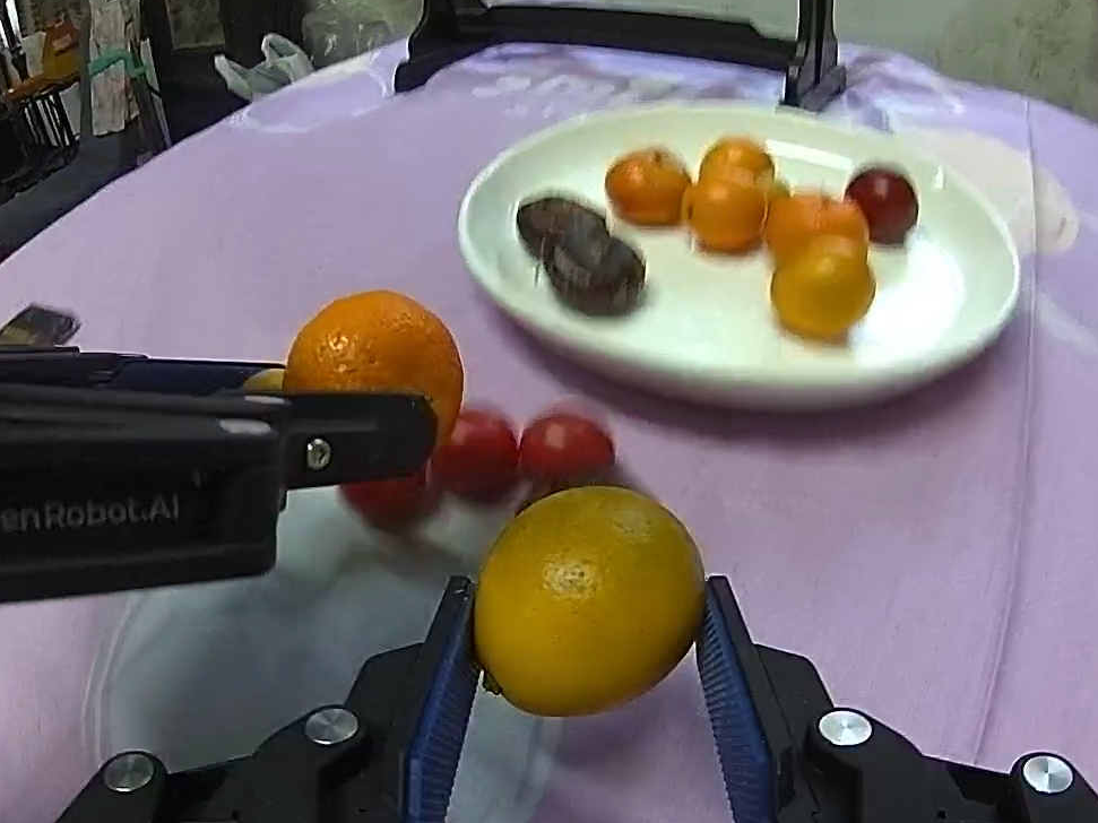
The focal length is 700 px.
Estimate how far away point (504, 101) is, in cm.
48.3
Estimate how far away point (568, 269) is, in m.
0.268
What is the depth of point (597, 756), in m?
0.165
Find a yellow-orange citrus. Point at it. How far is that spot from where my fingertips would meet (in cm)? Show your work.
Where the fingertips would meet: at (596, 612), depth ≈ 12.9 cm
Yellow-orange citrus: at (588, 600), depth ≈ 10.2 cm
Forward = object depth - fingertip depth = 10.2 - 12.9 = -2.7 cm
Right of the fingertips ≈ -0.1 cm
Down from the fingertips ≈ -1.0 cm
Total distance = √(forward² + right² + down²) = √((-2.7)² + (-0.1)² + (-1.0)²) = 2.9 cm
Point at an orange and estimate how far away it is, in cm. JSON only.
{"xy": [375, 352], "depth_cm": 15.0}
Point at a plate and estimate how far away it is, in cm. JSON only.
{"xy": [961, 284], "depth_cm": 28.1}
